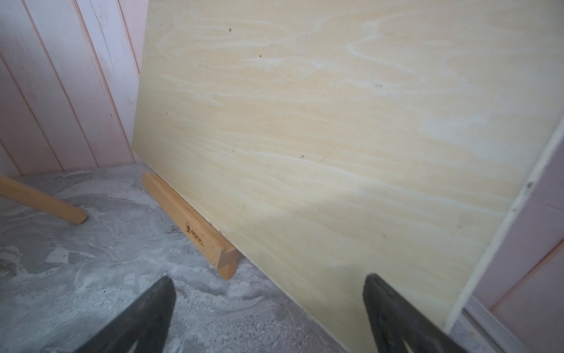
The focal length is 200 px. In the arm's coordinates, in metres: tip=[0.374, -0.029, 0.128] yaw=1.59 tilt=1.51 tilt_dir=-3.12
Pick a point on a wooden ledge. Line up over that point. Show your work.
Wooden ledge: at (212, 244)
Where the gripper would land: below the image
Gap right in the image ~ -0.058 m
Gap up in the image ~ 0.072 m
Image right, in the arm's axes = (cos(yaw), sin(yaw)) = (cos(1.59), sin(1.59)) = (-0.019, 1.000)
Image up, in the arm's axes = (-sin(yaw), cos(yaw)) = (-1.000, -0.019)
Move = gap right * image right + gap up * image up = -0.058 * (-0.019, 1.000) + 0.072 * (-1.000, -0.019) = (-0.071, -0.059) m
New position = tip + move = (0.374, -0.029) + (-0.071, -0.059) = (0.303, -0.088) m
Length of the move = sqrt((-0.071)**2 + (-0.059)**2) = 0.092 m
Lined up before moving (within 0.02 m)? 0.092 >= 0.02, so no
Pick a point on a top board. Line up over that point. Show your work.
Top board: at (351, 128)
Where the gripper would land: below the image
Gap right in the image ~ 0.049 m
Gap up in the image ~ 0.060 m
Image right, in the arm's axes = (cos(yaw), sin(yaw)) = (cos(1.59), sin(1.59)) = (-0.019, 1.000)
Image up, in the arm's axes = (-sin(yaw), cos(yaw)) = (-1.000, -0.019)
Move = gap right * image right + gap up * image up = 0.049 * (-0.019, 1.000) + 0.060 * (-1.000, -0.019) = (-0.061, 0.048) m
New position = tip + move = (0.374, -0.029) + (-0.061, 0.048) = (0.313, 0.019) m
Length of the move = sqrt((-0.061)**2 + 0.048**2) = 0.078 m
Lined up before moving (within 0.02 m)? 0.078 >= 0.02, so no
